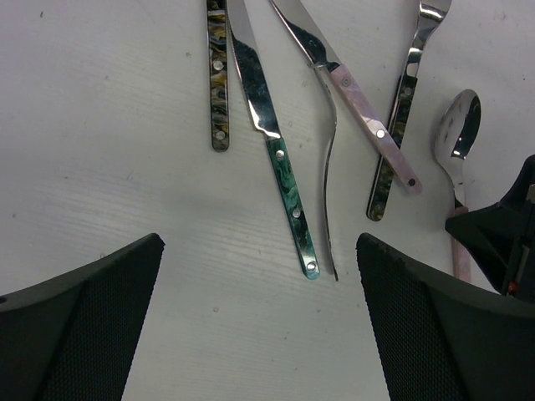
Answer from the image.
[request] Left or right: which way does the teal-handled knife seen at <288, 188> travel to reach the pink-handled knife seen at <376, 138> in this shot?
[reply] Right
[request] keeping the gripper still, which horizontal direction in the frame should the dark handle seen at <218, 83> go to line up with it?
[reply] Right
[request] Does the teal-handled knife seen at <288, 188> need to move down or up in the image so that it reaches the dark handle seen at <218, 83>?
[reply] Up
